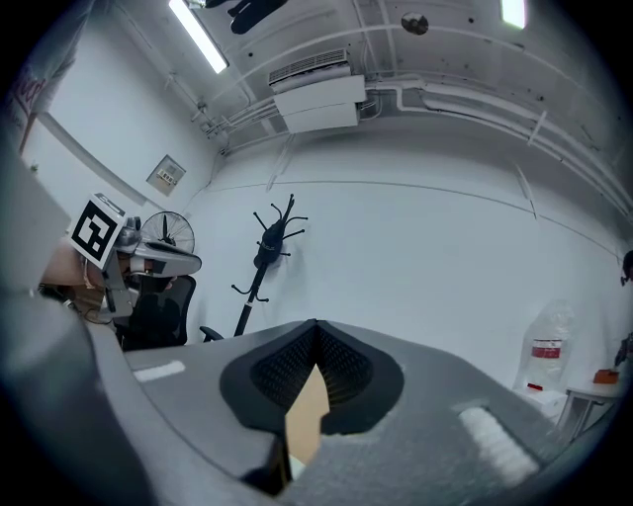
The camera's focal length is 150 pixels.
Need depth of the spot at (177, 221) from the camera.

1403 mm

Of the spot at (194, 296) and the spot at (262, 290), which one is farther from the camera?

the spot at (194, 296)

farther from camera: the spot at (402, 256) or the spot at (317, 223)?

the spot at (317, 223)

distance from camera to the spot at (215, 203)?

1827 mm

